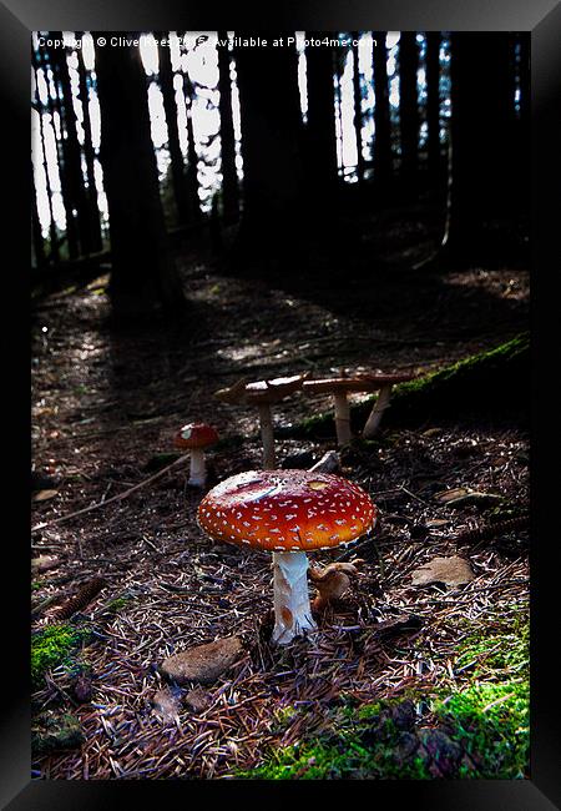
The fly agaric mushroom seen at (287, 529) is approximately 13.3 centimeters in width.
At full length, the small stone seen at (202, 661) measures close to 6.3 centimeters.
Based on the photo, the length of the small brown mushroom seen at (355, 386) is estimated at 13.6 centimeters.
